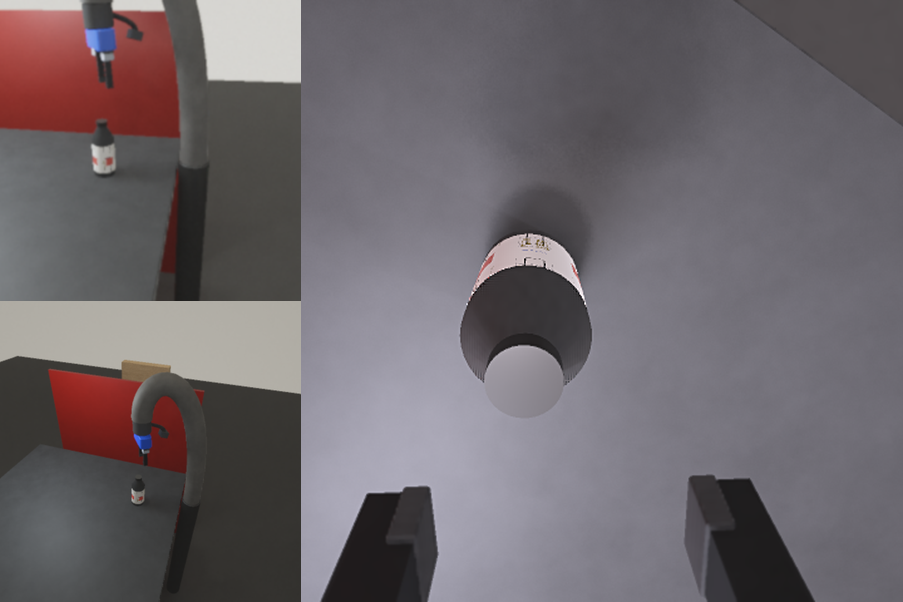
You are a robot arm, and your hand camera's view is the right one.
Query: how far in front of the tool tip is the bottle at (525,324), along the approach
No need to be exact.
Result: ~119mm
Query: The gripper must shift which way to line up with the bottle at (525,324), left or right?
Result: Left
